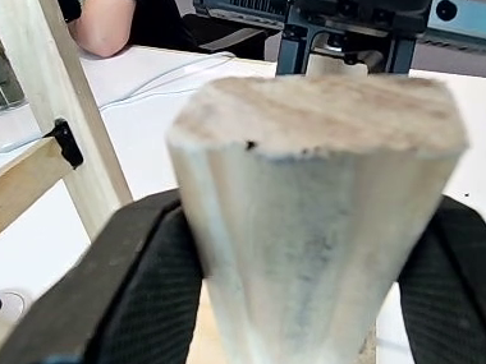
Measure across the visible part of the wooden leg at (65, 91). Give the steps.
Real size ~ 3.5 cm
Opposite edges: (31, 106), (88, 83)
Size in the image = sqrt((88 - 31)**2 + (106 - 83)**2) = 61 px
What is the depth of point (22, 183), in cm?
20.2
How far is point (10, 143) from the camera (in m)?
0.556
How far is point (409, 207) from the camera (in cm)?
6.5
